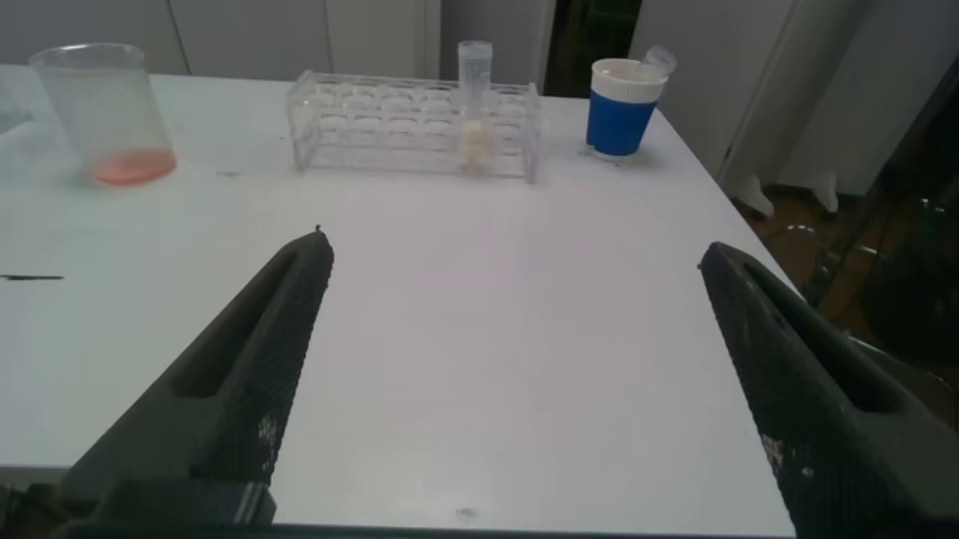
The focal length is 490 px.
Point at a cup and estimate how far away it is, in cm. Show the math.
Pixel: (627, 84)
Edges: (623, 157), (631, 60)
Size in the image = sqrt((631 - 623)**2 + (157 - 60)**2) = 97 px
Real size ~ 10.2 cm
Depth = focal length * real size / size in the image = 490 * 10.2 / 97 = 51.5 cm
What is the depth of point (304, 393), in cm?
28.7
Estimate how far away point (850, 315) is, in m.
1.418
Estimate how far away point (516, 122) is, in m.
0.487
